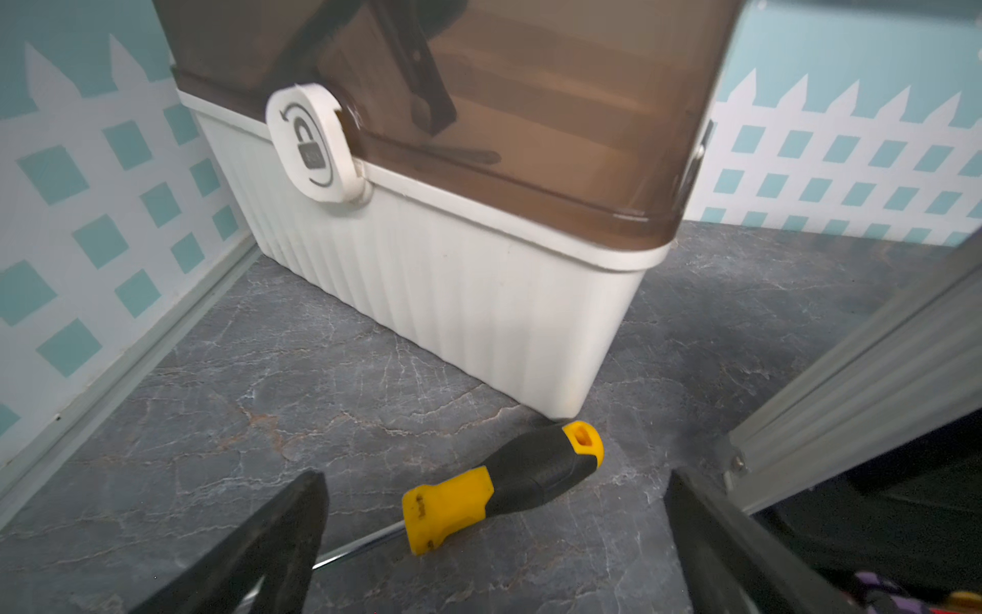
how far left right up down to get on the lid at (506,133)
Report lengths in cm.
=> 0.4 right, 8.1 up
Guess how far the lid at (506,133) is from the lens. Report lengths in cm. Number only.
=> 13.3
